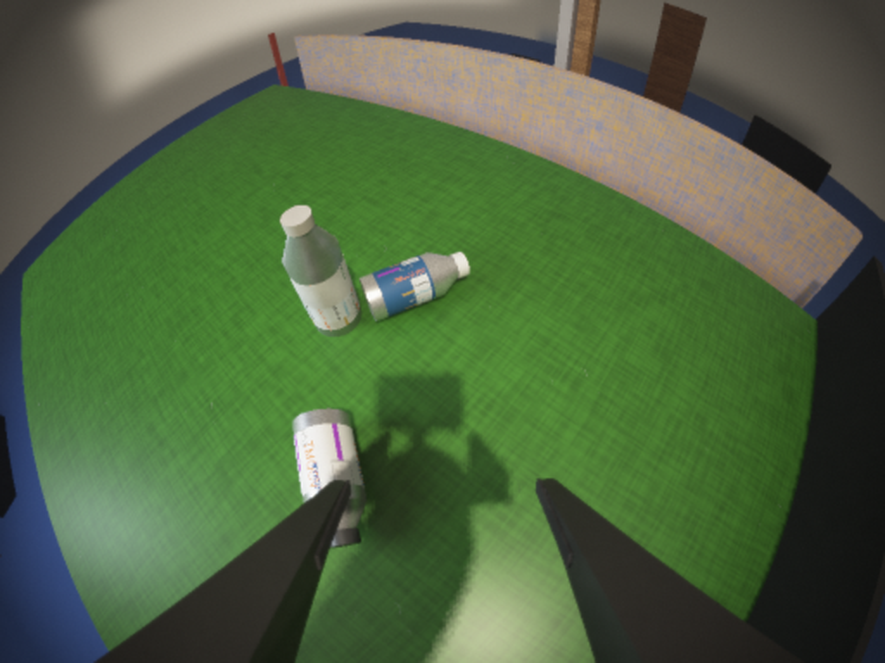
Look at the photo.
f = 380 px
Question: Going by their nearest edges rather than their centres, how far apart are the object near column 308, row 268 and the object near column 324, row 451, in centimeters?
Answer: approximately 11.1 centimetres

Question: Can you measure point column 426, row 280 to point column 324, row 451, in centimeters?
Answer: approximately 21.1 centimetres

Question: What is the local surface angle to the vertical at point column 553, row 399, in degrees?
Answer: approximately 90°

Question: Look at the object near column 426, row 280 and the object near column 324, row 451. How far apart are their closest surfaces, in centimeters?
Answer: approximately 11.5 centimetres

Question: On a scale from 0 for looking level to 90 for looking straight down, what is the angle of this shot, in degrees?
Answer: approximately 57°

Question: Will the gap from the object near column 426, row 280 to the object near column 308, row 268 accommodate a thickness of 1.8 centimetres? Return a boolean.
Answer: false

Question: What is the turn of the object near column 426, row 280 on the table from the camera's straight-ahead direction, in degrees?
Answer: approximately 68°

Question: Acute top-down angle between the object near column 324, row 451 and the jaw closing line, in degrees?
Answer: approximately 74°

